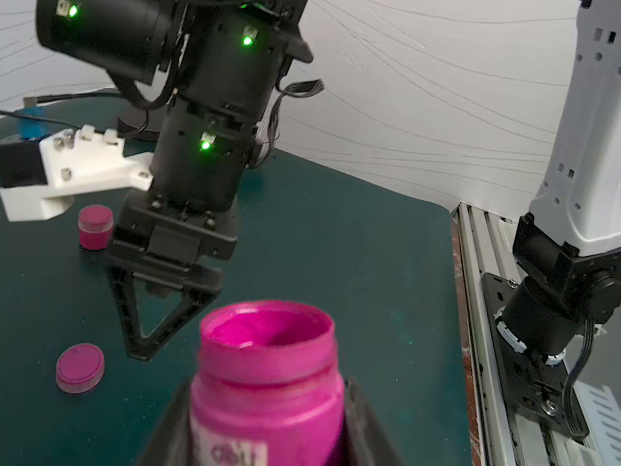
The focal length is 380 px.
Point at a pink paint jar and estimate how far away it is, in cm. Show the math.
Position in the image: (266, 413)
Endpoints: (190, 420), (342, 421)
Apparent size = sqrt((342 - 190)^2 + (421 - 420)^2) = 152 px
Real size ≈ 2.8 cm
Distance from the camera = focal length * real size / apparent size = 380 * 2.8 / 152 = 7.0 cm
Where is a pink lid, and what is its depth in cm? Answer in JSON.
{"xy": [80, 367], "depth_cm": 28.9}
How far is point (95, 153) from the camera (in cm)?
20.4
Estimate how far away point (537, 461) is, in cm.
31.7
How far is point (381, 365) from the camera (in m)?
0.36
